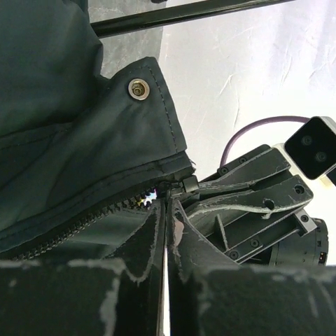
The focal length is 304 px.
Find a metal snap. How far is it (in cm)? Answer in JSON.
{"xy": [138, 88], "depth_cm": 15.2}
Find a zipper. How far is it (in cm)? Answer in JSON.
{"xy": [78, 224], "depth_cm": 14.1}
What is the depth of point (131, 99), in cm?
15.1
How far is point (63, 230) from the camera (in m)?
0.142
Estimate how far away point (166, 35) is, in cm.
59.7
